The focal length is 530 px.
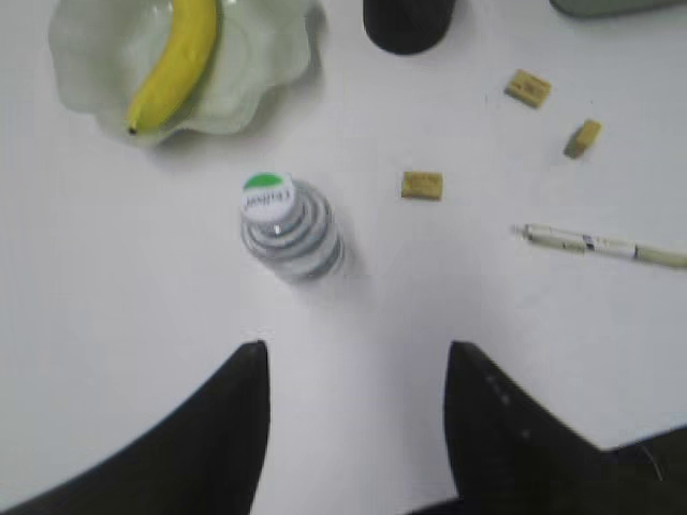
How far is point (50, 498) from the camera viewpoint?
0.06m

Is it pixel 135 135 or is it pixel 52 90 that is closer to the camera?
pixel 135 135

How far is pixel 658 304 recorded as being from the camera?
1.347 feet

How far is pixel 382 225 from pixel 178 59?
21.5 cm

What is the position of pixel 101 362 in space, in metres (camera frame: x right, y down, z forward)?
(-0.193, 0.100, 0.423)

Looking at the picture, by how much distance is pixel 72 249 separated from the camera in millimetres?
445

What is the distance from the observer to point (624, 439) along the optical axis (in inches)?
15.43

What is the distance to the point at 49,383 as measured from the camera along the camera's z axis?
0.42m

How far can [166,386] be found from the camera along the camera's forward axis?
417 millimetres

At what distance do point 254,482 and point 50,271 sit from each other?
405mm

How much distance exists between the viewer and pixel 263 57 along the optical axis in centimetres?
47.3

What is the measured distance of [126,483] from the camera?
6.7cm

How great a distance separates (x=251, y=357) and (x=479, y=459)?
47 millimetres

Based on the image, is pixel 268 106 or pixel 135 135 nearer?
pixel 135 135

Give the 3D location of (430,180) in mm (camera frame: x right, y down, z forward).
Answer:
(71, -46, 433)

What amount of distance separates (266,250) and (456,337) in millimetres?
190
